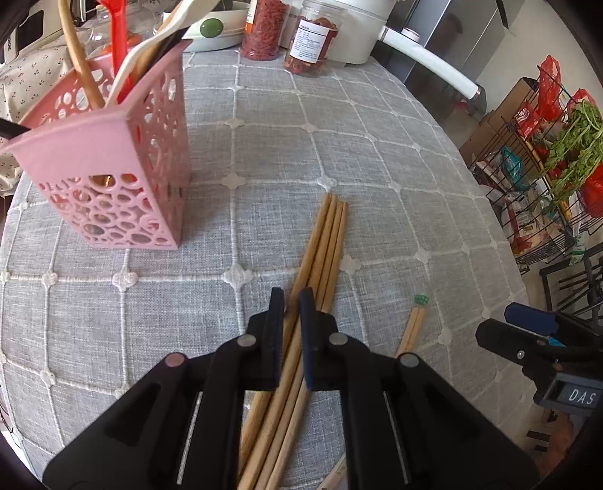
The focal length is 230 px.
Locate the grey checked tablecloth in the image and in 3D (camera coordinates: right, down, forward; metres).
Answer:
(377,158), at (0.086, -0.078, 0.212)

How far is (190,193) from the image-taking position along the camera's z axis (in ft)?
0.485

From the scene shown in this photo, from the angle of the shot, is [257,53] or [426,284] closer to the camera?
[426,284]

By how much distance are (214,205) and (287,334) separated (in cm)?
9.3

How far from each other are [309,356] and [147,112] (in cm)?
10.1

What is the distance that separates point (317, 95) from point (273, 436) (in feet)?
1.053

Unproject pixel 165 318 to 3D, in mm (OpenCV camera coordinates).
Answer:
(-70, 45, 109)

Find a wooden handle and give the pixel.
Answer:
(77, 57)

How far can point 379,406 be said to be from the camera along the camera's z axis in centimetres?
4.5

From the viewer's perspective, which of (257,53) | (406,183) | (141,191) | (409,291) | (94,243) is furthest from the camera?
(257,53)

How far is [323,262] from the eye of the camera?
0.143 m

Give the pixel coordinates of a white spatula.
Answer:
(151, 49)

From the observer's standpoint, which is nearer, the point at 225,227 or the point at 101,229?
the point at 101,229

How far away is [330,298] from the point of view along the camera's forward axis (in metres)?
0.134

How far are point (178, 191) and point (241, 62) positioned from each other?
25.5 centimetres

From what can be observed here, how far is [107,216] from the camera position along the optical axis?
8.9 cm

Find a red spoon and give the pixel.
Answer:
(119, 45)

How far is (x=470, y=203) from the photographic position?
22.5 cm

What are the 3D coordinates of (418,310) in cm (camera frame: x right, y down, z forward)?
(9.0, 5.2, 14.1)

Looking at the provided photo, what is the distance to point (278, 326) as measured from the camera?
0.278 feet

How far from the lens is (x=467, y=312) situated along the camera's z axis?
0.499 ft

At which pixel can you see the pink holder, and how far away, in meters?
[124,177], 0.070 meters
